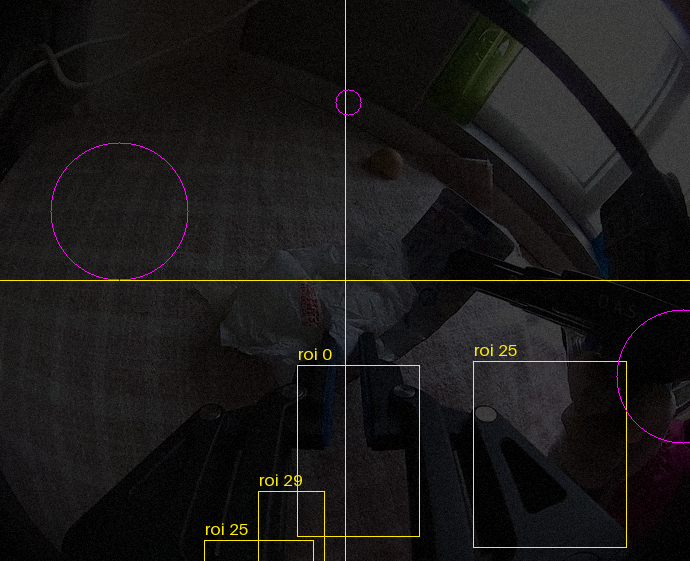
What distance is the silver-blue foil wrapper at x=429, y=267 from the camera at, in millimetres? 153
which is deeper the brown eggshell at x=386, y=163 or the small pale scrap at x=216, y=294 brown eggshell
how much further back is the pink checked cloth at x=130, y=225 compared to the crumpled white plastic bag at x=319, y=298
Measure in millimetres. 21
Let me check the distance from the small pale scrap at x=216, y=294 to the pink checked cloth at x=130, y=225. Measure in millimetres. 93
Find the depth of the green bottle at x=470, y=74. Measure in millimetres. 284
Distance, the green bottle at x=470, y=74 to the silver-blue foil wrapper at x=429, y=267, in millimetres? 353
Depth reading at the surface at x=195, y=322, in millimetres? 137
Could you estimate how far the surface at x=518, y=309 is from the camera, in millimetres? 236
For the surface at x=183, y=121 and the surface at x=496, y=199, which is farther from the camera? surface at x=496, y=199
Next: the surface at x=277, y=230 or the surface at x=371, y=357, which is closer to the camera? surface at x=371, y=357
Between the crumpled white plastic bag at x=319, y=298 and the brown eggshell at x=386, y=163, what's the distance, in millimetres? 215
